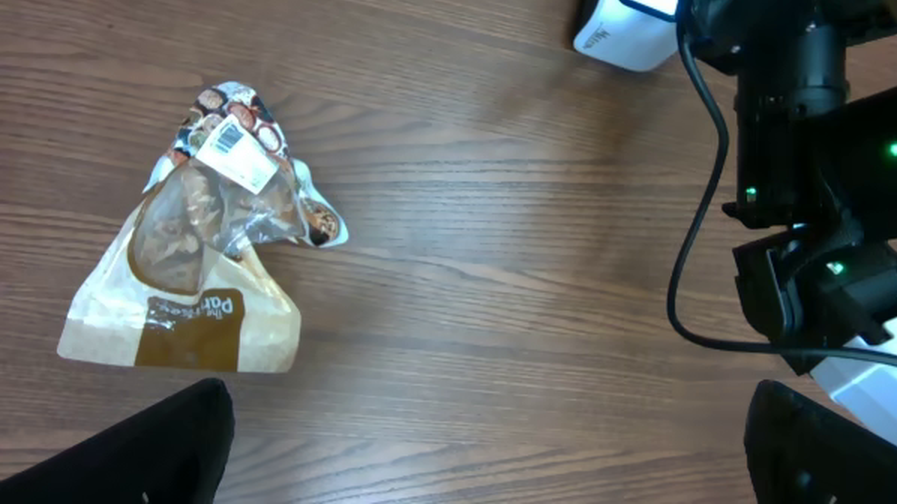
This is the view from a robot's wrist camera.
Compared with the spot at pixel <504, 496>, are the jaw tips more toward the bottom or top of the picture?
The jaw tips are closer to the top edge than the spot at pixel <504, 496>.
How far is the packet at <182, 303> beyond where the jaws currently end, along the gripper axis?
Approx. 21.6 centimeters.
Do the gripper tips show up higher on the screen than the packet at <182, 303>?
No.
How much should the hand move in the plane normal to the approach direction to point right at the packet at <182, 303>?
It's 21.3 centimeters to the left and 12.2 centimeters down in the gripper's frame.
